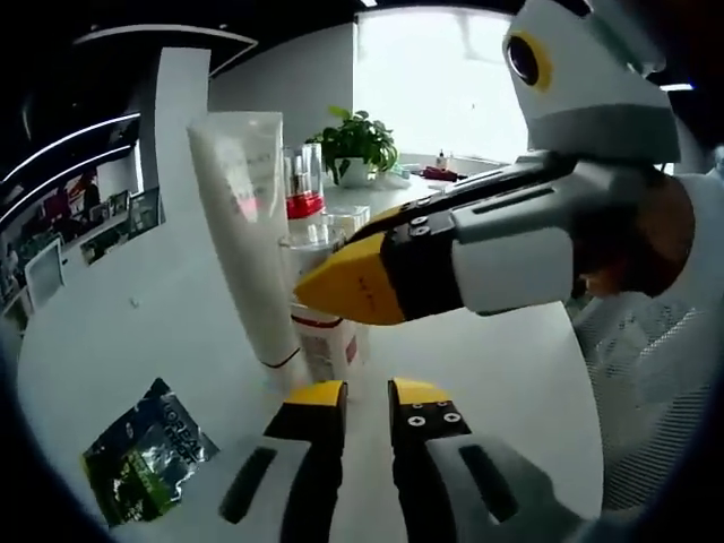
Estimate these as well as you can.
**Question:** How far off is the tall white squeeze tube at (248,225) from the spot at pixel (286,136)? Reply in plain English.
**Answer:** The vector from the spot at pixel (286,136) to the tall white squeeze tube at (248,225) has a length of 118.3 inches.

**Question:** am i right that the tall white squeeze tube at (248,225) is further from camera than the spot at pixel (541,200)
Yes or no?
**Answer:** Yes

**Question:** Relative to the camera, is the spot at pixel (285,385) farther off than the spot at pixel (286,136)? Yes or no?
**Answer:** No

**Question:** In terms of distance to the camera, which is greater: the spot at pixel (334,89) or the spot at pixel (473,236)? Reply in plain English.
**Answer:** Checking the spot at pixel (334,89) against the spot at pixel (473,236), the farther from the camera turns out to be the spot at pixel (334,89).

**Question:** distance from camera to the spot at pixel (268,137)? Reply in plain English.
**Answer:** Measured from the camera, the spot at pixel (268,137) is 4.2 inches away.

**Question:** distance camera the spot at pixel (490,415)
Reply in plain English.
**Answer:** The spot at pixel (490,415) lies at roughly 5.3 inches from the camera.

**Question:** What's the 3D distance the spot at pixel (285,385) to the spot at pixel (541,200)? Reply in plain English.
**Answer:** As the crow flies, the spot at pixel (285,385) to the spot at pixel (541,200) is 7.3 inches.

